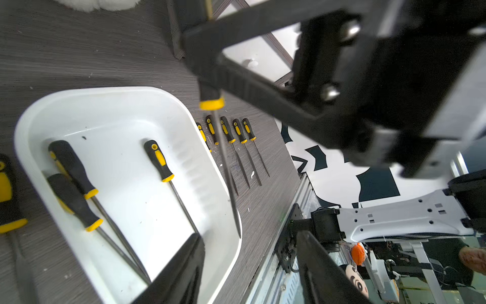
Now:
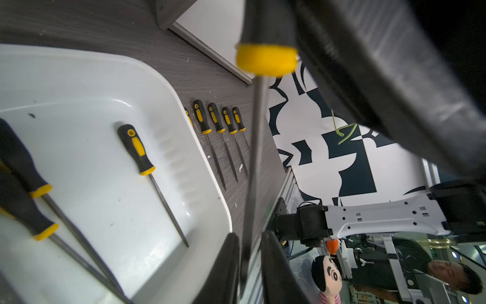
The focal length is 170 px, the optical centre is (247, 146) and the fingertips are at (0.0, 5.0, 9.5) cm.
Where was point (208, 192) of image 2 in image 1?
[219, 196]
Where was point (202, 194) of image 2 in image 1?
[215, 197]
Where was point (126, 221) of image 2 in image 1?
[151, 219]
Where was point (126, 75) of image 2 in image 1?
[149, 101]
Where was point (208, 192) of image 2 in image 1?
[220, 196]
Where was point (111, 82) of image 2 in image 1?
[138, 108]
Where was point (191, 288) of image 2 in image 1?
[205, 281]
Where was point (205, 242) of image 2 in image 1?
[219, 242]
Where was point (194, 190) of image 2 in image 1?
[207, 194]
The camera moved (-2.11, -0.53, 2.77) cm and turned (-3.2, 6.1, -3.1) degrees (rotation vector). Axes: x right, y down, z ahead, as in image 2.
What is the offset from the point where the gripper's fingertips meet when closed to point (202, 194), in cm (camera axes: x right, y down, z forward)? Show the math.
Match in image 1: (215, 197)
Lens distortion: small
With the camera's turn undone = (215, 197) rotated by (3.2, -6.1, 3.1) degrees = (194, 186)
Shift in x = 194 - 202 = -8 px, too small to triangulate
Depth ≈ 24.1 cm
Right of the camera ≈ -6.4 cm
Down from the camera ≈ 6.4 cm
From the fingertips = (right, down, depth) - fingertips = (-6.4, 6.4, 24.1) - (0.0, 5.0, 9.5) = (-6.4, 1.4, 14.6) cm
If I closed now, would that point be between the fingertips? no
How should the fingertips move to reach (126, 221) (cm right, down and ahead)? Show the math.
Match in image 1: (151, 219)
Lens distortion: small, but non-square pixels can throw off triangulation
Depth ≈ 18.6 cm
Right of the camera ≈ -13.3 cm
Down from the camera ≈ 7.7 cm
From the fingertips = (right, down, depth) - fingertips = (-13.3, 7.7, 18.6) - (0.0, 5.0, 9.5) = (-13.3, 2.7, 9.1) cm
If I closed now, would that point be between the fingertips? no
